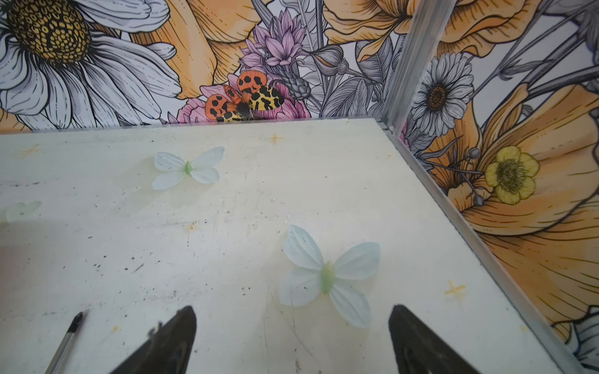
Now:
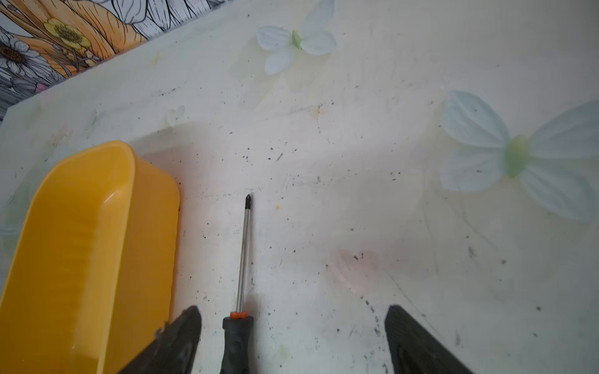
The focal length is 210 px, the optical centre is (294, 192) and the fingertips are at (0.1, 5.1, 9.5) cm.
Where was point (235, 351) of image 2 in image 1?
out of view
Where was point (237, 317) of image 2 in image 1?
out of view
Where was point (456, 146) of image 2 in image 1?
[292, 267]
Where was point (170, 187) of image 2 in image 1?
out of view
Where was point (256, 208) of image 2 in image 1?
[86, 330]
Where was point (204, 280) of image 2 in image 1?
out of view
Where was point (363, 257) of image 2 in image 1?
out of view
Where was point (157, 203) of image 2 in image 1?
out of view
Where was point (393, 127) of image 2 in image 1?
[250, 247]
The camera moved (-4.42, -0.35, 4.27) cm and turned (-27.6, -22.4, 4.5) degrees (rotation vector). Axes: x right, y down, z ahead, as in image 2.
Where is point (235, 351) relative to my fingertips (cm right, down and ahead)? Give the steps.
In image 1: out of view, so can't triangulate
Depth: about 16.6 cm
Right of the camera: about -4.7 cm
Down from the camera: about 11.8 cm
From the fingertips = (right, down, depth) - fingertips = (-4.7, 11.8, 16.6) - (0.1, 5.1, 9.5) = (-4.8, 6.7, 7.1) cm
Is that point where the fingertips would close? no
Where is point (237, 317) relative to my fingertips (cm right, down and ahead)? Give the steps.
In image 1: out of view, so can't triangulate
Depth: about 17.9 cm
Right of the camera: about -4.9 cm
Down from the camera: about 9.9 cm
From the fingertips = (right, down, depth) - fingertips = (-4.9, 9.9, 17.9) - (0.1, 5.1, 9.5) = (-5.0, 4.8, 8.4) cm
Is that point where the fingertips would close? no
